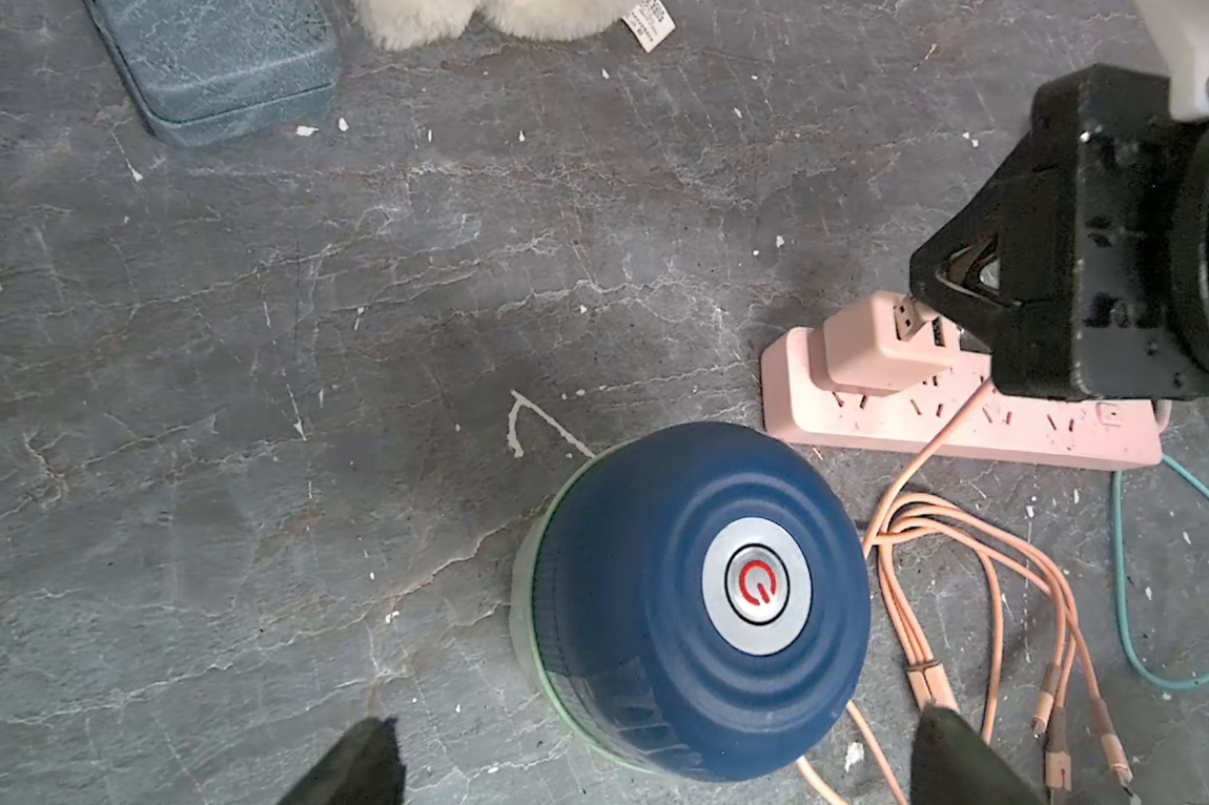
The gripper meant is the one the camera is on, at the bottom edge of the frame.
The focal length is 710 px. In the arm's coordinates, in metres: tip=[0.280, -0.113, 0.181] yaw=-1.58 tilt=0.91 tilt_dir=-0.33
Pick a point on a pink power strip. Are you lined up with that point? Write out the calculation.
Pink power strip: at (1031, 431)
Going straight down, the gripper lands at: (470, 704)
Error right in the picture ≈ 0.251 m
Error up in the picture ≈ 0.108 m
Picture right, in the arm's axes = (cos(yaw), sin(yaw)) = (cos(-1.58), sin(-1.58)) = (-0.009, -1.000)
Picture up, in the arm's axes = (-sin(yaw), cos(yaw)) = (1.000, -0.009)
Move = error right × picture right + error up × picture up = 0.251 × (-0.009, -1.000) + 0.108 × (1.000, -0.009) = (0.106, -0.252) m
Goal = tip + move = (0.280, -0.113) + (0.106, -0.252) = (0.386, -0.365) m
Length of the move = √(0.106² + (-0.252)²) = 0.273 m
Lined up (within 0.02 m)? 0.273 ≥ 0.02, so no
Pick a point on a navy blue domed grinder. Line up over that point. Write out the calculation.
Navy blue domed grinder: at (689, 589)
Going straight down, the gripper lands at: (470, 704)
Error right in the picture ≈ 0.030 m
Error up in the picture ≈ 0.026 m
Picture right, in the arm's axes = (cos(yaw), sin(yaw)) = (cos(-1.58), sin(-1.58)) = (-0.009, -1.000)
Picture up, in the arm's axes = (-sin(yaw), cos(yaw)) = (1.000, -0.009)
Move = error right × picture right + error up × picture up = 0.030 × (-0.009, -1.000) + 0.026 × (1.000, -0.009) = (0.026, -0.030) m
Goal = tip + move = (0.280, -0.113) + (0.026, -0.030) = (0.306, -0.143) m
Length of the move = √(0.026² + (-0.030)²) = 0.040 m
Lined up before moving (within 0.02 m)? 0.040 ≥ 0.02, so no
